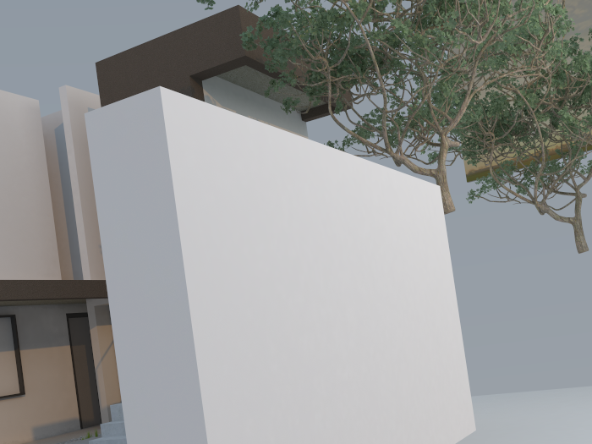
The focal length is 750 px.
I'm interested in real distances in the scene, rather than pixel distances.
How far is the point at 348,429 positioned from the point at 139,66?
847cm

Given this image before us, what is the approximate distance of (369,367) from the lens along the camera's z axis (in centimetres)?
505

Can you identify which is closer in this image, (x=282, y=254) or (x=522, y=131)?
(x=282, y=254)

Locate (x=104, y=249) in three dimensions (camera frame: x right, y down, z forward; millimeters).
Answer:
(-948, 139, 3706)

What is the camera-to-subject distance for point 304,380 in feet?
13.9

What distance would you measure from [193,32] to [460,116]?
4187mm

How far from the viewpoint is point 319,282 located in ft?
15.2

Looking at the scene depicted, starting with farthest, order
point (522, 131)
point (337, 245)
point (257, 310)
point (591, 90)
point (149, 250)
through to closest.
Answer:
point (522, 131) → point (591, 90) → point (337, 245) → point (257, 310) → point (149, 250)

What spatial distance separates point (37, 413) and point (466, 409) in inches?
307

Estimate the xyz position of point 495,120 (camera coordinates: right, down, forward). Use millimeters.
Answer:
(3637, -1834, 13948)

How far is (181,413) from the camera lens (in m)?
3.42

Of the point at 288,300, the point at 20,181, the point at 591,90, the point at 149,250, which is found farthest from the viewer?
the point at 591,90

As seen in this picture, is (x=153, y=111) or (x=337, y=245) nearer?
(x=153, y=111)

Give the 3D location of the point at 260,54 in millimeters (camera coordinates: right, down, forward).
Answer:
(-511, -2417, 11232)

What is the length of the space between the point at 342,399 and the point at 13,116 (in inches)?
396

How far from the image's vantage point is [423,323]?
6162mm

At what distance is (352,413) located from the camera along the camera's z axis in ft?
15.4

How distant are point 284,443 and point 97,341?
899cm

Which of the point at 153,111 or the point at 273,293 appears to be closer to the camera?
the point at 153,111

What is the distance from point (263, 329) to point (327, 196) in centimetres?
133

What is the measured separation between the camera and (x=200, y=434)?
336cm

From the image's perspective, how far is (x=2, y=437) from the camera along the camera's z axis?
11166mm

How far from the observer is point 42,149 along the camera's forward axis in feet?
43.5
